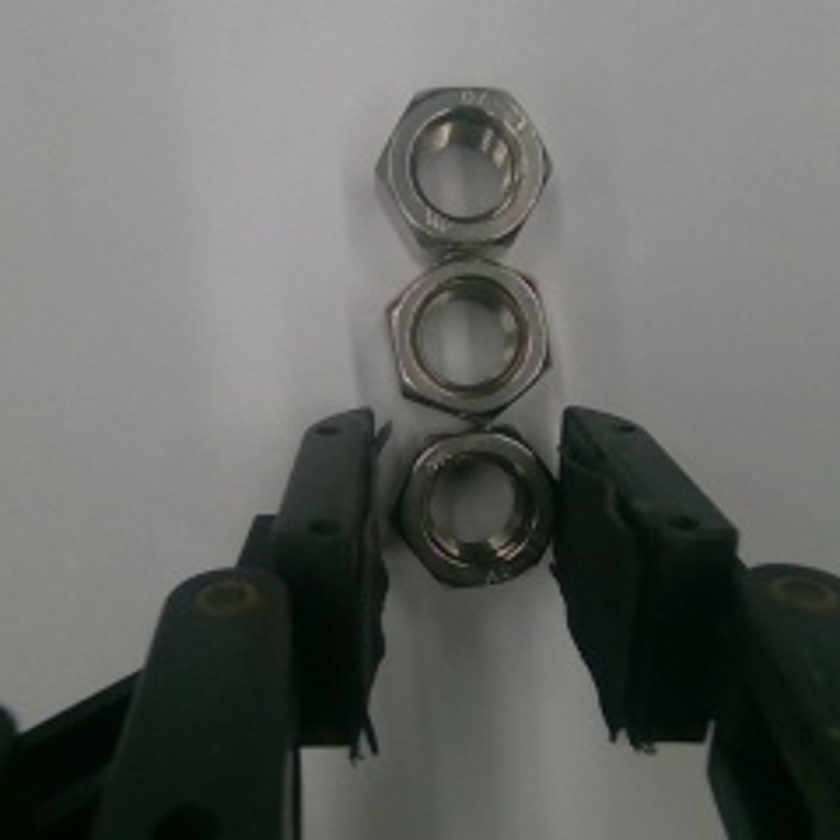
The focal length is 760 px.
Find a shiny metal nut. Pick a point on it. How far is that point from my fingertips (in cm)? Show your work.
Where the fingertips would meet: at (461, 464), depth ≈ 11.2 cm
Shiny metal nut: at (470, 117), depth ≈ 10.2 cm
Ahead = object depth - fingertip depth = 10.2 - 11.2 = -1.0 cm
Right of the fingertips ≈ 0.0 cm
Down from the fingertips ≈ -4.7 cm
Straight-line distance = sqrt(ahead^2 + right^2 + down^2) = sqrt((-1.0)^2 + 0.0^2 + (-4.7)^2) = 4.8 cm
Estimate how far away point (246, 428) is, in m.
0.112
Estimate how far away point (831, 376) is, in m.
0.113
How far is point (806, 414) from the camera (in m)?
0.114
